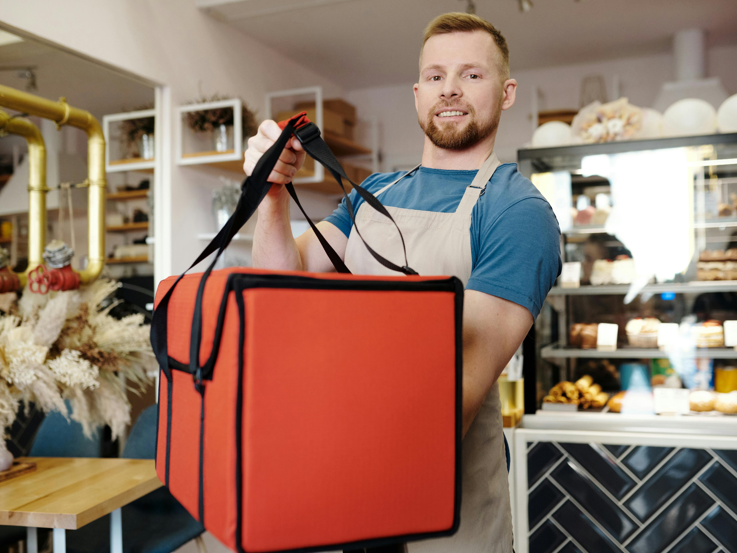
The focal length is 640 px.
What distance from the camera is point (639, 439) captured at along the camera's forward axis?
8.35 feet

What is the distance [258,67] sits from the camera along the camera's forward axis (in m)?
4.11

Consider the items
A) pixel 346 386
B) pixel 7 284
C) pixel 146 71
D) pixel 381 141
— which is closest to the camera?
pixel 346 386

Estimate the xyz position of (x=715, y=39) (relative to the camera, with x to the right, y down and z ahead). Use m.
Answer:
(2.32, -1.58, 4.33)

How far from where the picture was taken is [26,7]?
7.91 feet

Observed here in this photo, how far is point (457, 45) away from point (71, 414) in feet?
7.56

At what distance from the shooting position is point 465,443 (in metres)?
1.01

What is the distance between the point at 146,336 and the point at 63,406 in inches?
14.9

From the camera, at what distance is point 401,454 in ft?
1.95

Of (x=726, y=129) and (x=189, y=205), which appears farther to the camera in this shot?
(x=189, y=205)

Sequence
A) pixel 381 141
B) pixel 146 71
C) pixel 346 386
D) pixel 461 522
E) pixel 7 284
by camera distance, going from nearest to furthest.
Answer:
pixel 346 386, pixel 461 522, pixel 7 284, pixel 146 71, pixel 381 141

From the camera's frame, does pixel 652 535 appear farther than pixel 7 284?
Yes

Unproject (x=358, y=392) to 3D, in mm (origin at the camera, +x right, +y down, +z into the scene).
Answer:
(-9, 104, 573)

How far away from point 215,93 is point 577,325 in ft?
7.66

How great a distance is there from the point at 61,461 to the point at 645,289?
7.86 feet

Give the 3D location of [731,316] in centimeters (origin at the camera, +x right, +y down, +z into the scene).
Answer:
(150, 17, 268)

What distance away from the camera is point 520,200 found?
88cm

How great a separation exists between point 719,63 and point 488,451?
4.43m

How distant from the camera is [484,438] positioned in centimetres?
102

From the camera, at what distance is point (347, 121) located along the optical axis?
4631mm

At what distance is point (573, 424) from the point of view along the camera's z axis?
8.86 feet

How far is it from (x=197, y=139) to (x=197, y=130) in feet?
0.58

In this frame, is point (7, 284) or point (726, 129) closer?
point (7, 284)
